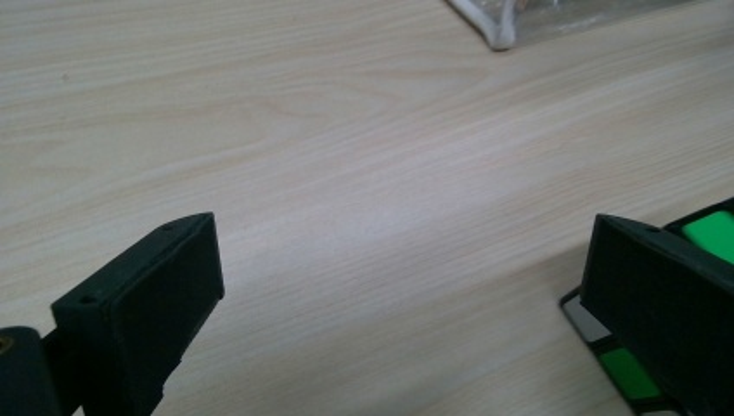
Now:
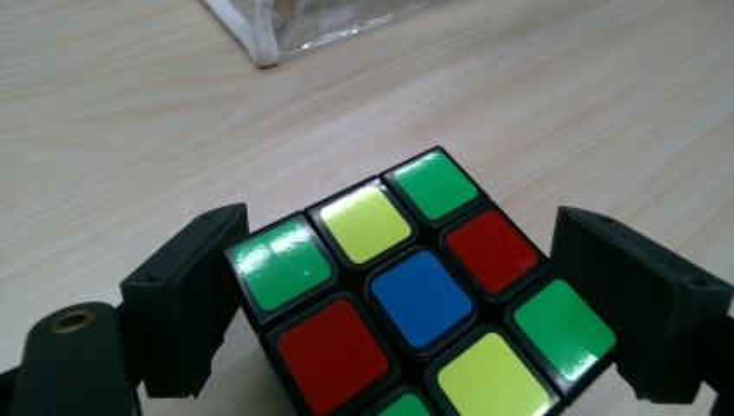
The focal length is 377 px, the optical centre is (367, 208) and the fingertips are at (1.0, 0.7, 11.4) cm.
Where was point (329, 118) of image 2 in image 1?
[559, 97]
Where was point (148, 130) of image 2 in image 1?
[416, 87]
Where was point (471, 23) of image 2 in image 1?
[676, 31]
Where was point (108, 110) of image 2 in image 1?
[383, 68]
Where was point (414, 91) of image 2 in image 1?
[630, 84]
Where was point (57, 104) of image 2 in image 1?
[345, 60]
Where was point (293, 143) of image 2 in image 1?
[532, 112]
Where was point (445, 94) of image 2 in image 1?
[659, 90]
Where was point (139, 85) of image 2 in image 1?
[402, 52]
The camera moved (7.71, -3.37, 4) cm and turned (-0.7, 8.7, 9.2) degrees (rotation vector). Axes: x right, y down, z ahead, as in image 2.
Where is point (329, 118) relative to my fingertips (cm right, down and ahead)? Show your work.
Same point in image 1: (559, 97)
Lens distortion: small
Corrected for the turn = (559, 97) rotated by (0.7, -8.7, -9.2) degrees = (473, 75)
Shift in x = 473 - 329 = 144 px
Pixels from centre = 473 - 367 = 106 px
Depth = (focal length * move right - pixels from centre * move ahead) / shift = (377 * 7.71 - 106 * 4) / 144 = (2906.67 - 424) / 144 = 2482.67 / 144 = 17.2 cm
Right of the camera = (x - centre x) * depth / focal length = (329 - 367) * 17.2 / 377 = -1.7 cm
Down from the camera = (y - centre y) * depth / focal length = (118 - 208) * 17.2 / 377 = -4.1 cm
Offset = (right, down, depth) - fingertips = (-1.7, -4.1, 17.2) - (1.0, 0.7, 11.4) = (-2.7, -4.8, 5.8) cm
If I closed now, would that point be between the fingertips? no
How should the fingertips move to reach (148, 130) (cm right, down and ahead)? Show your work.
Same point in image 1: (416, 87)
Lens distortion: small
Corrected for the turn = (416, 87) rotated by (0.7, -8.7, -9.2) degrees = (339, 81)
Shift in x = 339 - 148 = 191 px
Pixels from centre = 339 - 367 = -28 px
Depth = (focal length * move right - pixels from centre * move ahead) / shift = (377 * 7.71 - (-28) * 4) / 191 = (2906.67 - (-112)) / 191 = 3018.67 / 191 = 15.8 cm
Right of the camera = (x - centre x) * depth / focal length = (148 - 367) * 15.8 / 377 = -9.2 cm
Down from the camera = (y - centre y) * depth / focal length = (130 - 208) * 15.8 / 377 = -3.3 cm
Offset = (right, down, depth) - fingertips = (-9.2, -3.3, 15.8) - (1.0, 0.7, 11.4) = (-10.2, -4.0, 4.4) cm
If I closed now, would that point be between the fingertips? no
